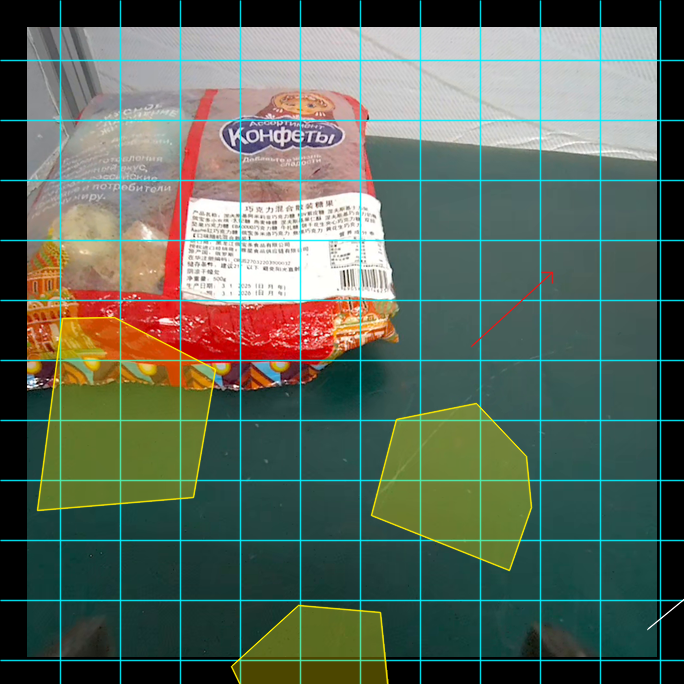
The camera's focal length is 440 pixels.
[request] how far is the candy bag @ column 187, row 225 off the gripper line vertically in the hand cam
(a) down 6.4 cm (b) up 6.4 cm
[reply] b
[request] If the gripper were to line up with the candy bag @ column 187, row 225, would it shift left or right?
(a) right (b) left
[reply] b
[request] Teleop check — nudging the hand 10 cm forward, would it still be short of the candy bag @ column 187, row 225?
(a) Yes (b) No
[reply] a
